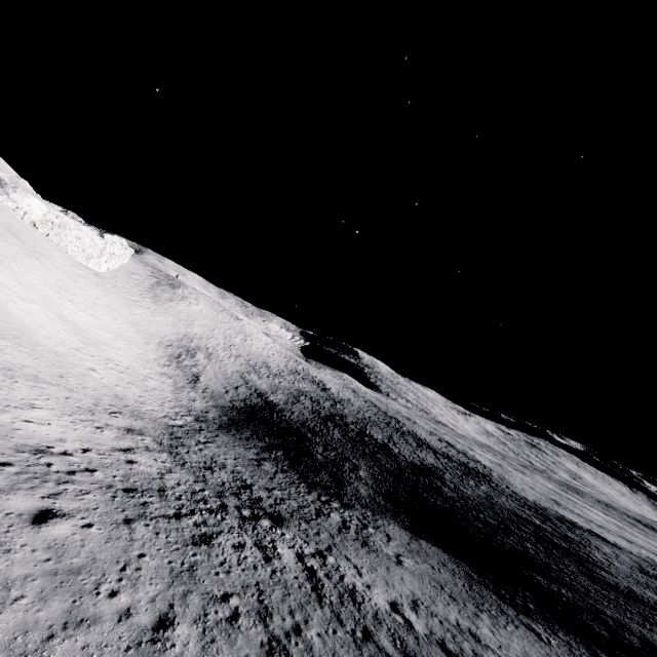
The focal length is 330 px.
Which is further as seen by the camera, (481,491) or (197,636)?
(481,491)

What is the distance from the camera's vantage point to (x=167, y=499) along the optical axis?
1720 cm

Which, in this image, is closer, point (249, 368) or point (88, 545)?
point (88, 545)

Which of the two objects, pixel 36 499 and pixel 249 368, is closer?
pixel 36 499

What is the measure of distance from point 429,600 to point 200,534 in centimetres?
1327

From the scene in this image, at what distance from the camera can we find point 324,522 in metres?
25.6

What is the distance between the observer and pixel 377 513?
109ft

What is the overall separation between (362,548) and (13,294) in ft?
136

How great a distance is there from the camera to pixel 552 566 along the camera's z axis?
31.4 metres

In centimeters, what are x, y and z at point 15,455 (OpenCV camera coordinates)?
(-1297, 526, 1362)

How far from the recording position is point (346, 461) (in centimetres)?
4769

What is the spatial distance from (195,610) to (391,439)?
64.4 m

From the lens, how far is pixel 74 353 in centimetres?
3609

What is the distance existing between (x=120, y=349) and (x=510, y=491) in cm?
7262

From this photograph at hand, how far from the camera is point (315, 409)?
71188 millimetres

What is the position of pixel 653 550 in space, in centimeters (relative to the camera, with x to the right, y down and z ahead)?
(6417, 4389, 6488)

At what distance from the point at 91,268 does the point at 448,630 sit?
74.4 metres

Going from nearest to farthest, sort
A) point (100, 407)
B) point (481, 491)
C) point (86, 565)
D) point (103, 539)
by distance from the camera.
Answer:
point (86, 565)
point (103, 539)
point (100, 407)
point (481, 491)

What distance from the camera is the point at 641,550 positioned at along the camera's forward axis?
5453cm

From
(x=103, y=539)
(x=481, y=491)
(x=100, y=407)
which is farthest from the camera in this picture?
(x=481, y=491)

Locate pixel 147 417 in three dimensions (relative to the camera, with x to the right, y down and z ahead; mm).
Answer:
(-19201, 9410, 34812)

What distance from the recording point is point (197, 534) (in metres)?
14.8

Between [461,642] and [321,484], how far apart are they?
2266 cm
